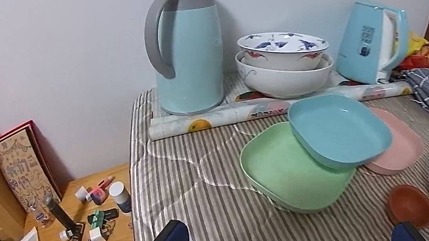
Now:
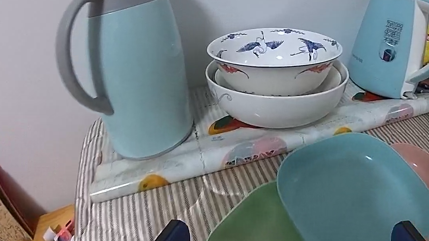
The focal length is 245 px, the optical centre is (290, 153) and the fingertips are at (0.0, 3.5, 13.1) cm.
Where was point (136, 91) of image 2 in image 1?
[193, 64]
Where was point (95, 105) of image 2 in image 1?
[165, 70]
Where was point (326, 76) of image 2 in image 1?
[318, 63]
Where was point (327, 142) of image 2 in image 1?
[320, 98]
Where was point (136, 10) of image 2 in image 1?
[197, 11]
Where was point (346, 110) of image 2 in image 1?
[333, 89]
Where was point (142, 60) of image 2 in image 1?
[200, 44]
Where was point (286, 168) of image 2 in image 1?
[294, 109]
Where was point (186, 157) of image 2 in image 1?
[223, 110]
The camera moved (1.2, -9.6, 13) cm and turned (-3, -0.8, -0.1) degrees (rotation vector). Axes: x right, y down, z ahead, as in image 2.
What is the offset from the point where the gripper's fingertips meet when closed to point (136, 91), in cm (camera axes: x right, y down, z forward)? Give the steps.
In image 1: (193, 64)
Lens distortion: too large to triangulate
Depth: about 21.2 cm
Right of the camera: about -16.1 cm
Down from the camera: about -6.4 cm
Offset = (right, down, depth) - fingertips = (-16.1, -6.4, 21.2) - (0.0, 3.5, 13.1) = (-16.1, -9.9, 8.1) cm
Is that point where the fingertips would close? no
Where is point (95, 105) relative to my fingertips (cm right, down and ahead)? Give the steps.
In image 1: (165, 70)
Lens distortion: too large to triangulate
Depth: about 19.1 cm
Right of the camera: about -20.4 cm
Down from the camera: about -5.0 cm
Offset = (right, down, depth) - fingertips = (-20.4, -5.0, 19.1) - (0.0, 3.5, 13.1) = (-20.4, -8.5, 6.0) cm
Is that point where the fingertips would close? no
